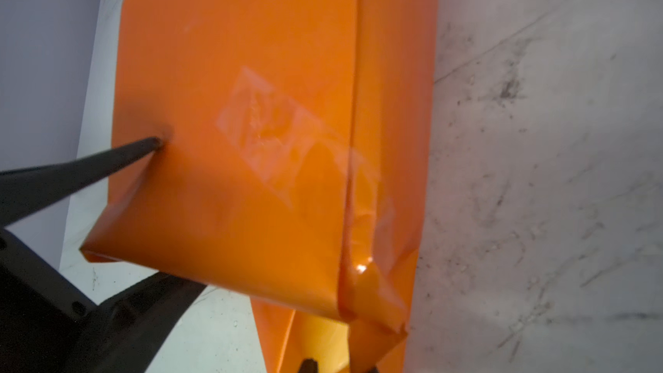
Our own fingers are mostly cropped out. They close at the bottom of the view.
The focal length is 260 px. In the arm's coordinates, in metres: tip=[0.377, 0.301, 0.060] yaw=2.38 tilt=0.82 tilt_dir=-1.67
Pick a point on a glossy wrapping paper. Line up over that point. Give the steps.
Glossy wrapping paper: pixel (280, 91)
Spot straight below the gripper: (381, 343)
Gap right in the picture ≈ 0.008 m (as if seen from straight overhead; perspective puts the point's pixel left of the landing spot)
Gap up in the picture ≈ 0.078 m
Picture right, in the arm's axes = (cos(yaw), sin(yaw)) = (cos(2.38), sin(2.38)) = (-0.724, 0.690)
Picture up, in the arm's axes = (-sin(yaw), cos(yaw)) = (-0.690, -0.724)
Move = gap right × picture right + gap up × picture up = 0.008 × (-0.724, 0.690) + 0.078 × (-0.690, -0.724) = (-0.060, -0.051) m
Goal = tip + move = (0.377, 0.301) + (-0.060, -0.051) = (0.317, 0.250) m
Length of the move = √((-0.060)² + (-0.051)²) = 0.079 m
Lined up to begin with (within 0.02 m)? 0.079 ≥ 0.02, so no
